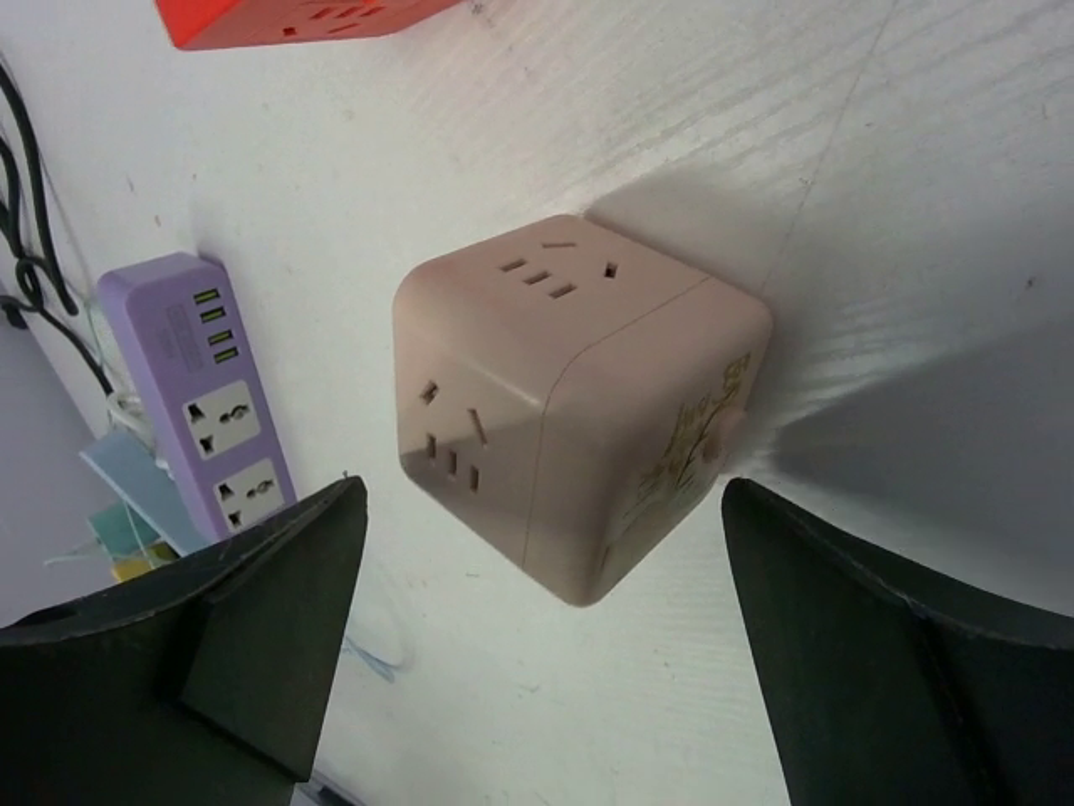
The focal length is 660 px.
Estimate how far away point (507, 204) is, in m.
0.173
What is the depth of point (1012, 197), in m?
0.102
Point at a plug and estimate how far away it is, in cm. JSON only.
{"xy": [576, 370], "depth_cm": 10.9}
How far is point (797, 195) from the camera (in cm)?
12.3
